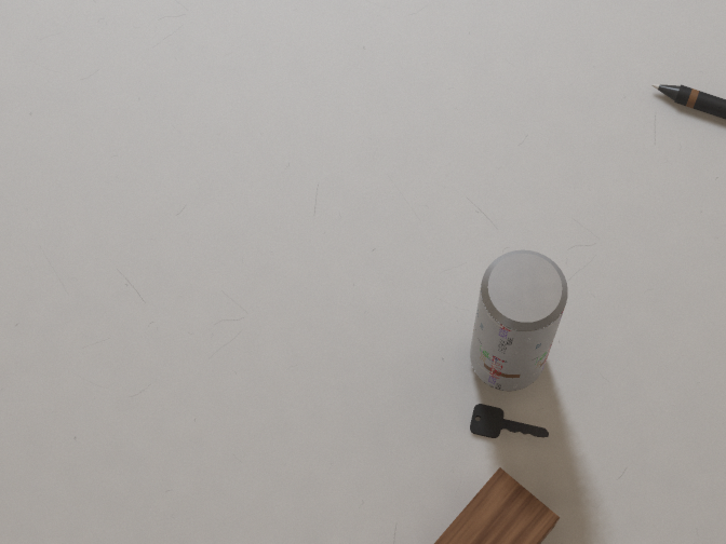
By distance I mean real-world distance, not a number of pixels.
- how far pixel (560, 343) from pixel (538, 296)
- Estimated: 13.8 cm.
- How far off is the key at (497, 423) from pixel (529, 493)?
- Around 6.7 cm, point to point.
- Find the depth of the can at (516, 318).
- Its depth is about 77.7 cm.
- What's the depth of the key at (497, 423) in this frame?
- It's roughly 88.7 cm from the lens.
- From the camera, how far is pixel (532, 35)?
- Roughly 100.6 cm from the viewpoint.
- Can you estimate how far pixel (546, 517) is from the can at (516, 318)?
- Approximately 14.2 cm.
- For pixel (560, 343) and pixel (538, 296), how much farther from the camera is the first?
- by 12.9 cm
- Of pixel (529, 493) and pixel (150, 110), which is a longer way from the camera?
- It would be pixel (150, 110).
